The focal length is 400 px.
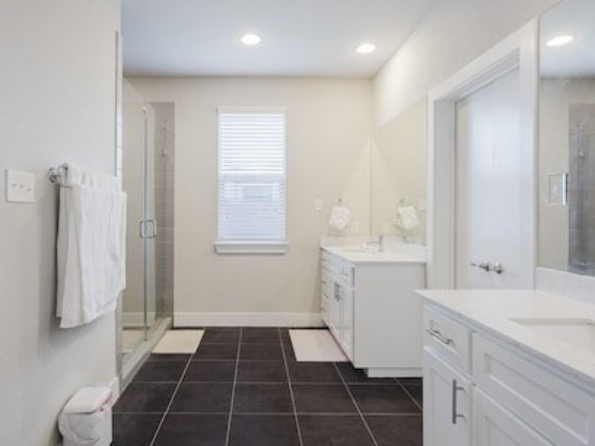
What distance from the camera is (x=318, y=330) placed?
13.6 ft

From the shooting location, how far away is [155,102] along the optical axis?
4.00 metres

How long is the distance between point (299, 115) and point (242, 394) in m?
2.79

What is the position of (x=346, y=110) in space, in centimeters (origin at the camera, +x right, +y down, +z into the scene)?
(49, -121, 427)

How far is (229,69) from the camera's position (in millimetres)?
3856

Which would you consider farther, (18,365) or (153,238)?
(153,238)

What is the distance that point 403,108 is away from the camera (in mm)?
3452

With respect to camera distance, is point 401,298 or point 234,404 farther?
point 401,298

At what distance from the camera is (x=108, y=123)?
2306 mm

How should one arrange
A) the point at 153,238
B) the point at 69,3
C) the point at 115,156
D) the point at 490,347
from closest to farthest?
the point at 490,347 → the point at 69,3 → the point at 115,156 → the point at 153,238

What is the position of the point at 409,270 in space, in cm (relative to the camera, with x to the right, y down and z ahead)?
(79, 34, 302)

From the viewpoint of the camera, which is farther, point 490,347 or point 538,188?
point 538,188

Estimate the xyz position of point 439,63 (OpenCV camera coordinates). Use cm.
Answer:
(93, -108, 276)

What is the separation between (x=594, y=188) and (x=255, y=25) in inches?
94.5

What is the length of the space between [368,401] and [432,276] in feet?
3.14

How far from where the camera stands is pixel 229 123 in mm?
4101

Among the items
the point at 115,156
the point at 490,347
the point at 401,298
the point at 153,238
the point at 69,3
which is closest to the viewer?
the point at 490,347

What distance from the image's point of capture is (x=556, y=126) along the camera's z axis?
5.71 feet

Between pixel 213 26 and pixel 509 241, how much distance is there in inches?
97.6

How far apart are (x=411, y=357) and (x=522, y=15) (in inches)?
88.1

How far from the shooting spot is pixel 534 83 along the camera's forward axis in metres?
1.83

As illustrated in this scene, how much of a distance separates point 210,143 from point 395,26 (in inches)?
80.6

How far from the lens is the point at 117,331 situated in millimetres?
2471
